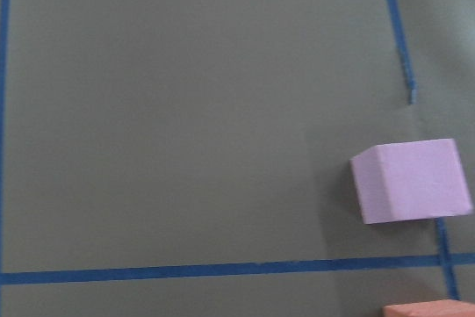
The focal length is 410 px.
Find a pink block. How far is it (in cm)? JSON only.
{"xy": [407, 181], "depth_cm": 31.9}
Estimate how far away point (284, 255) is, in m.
0.363
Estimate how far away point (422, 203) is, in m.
0.314
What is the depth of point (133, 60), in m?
0.406
